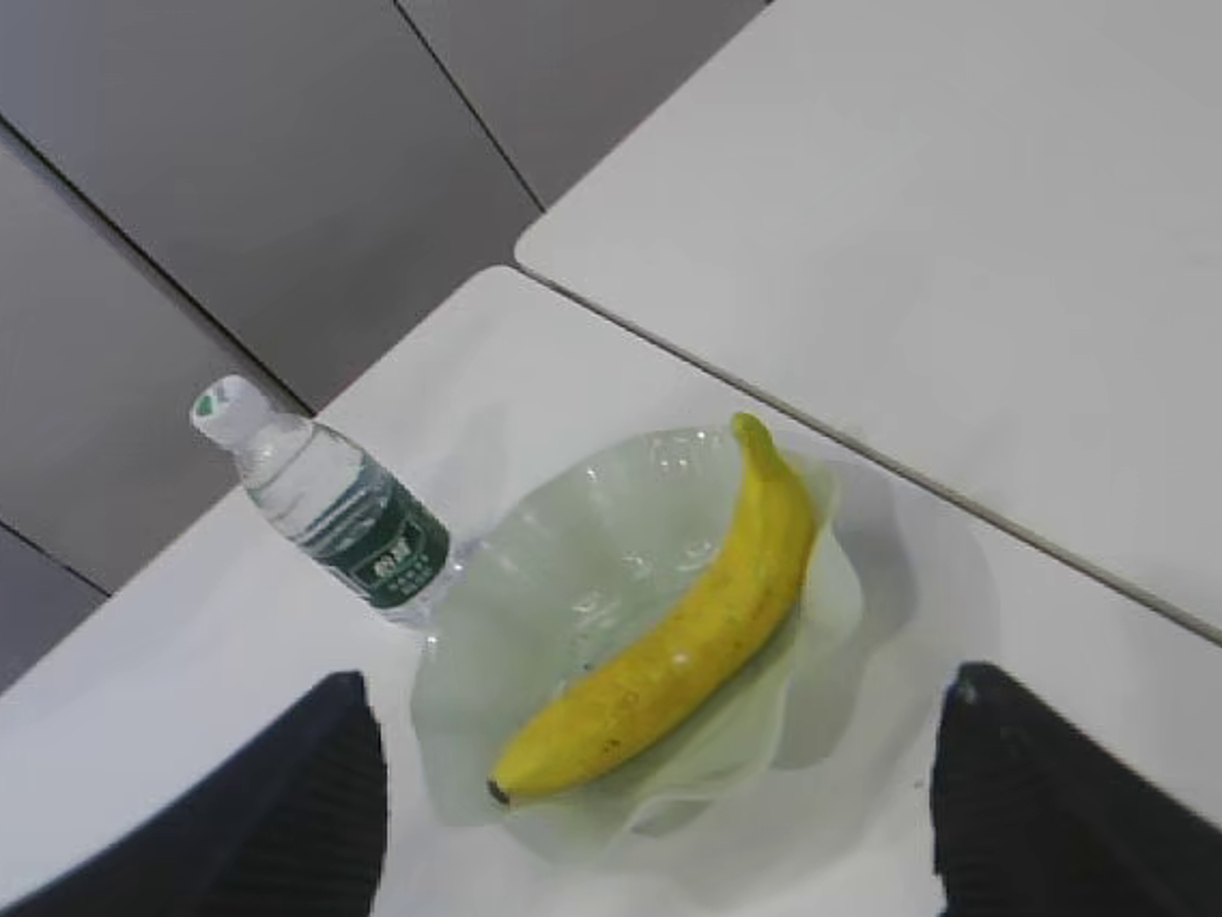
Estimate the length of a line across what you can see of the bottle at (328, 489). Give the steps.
Physical size ≈ 5.9 cm
Opposite edges: (289, 539), (360, 450)
Size in the image = √((360 - 289)² + (539 - 450)²) = 114 px
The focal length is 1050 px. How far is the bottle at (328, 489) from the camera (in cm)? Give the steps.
Depth = focal length × physical size / size in the image = 1050 × 5.9 / 114 = 54.3 cm
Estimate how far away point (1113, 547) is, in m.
0.447
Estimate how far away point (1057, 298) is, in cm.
55.1
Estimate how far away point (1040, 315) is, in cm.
54.9
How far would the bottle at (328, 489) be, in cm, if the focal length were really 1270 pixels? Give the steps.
Depth = focal length × physical size / size in the image = 1270 × 5.9 / 114 = 65.7 cm
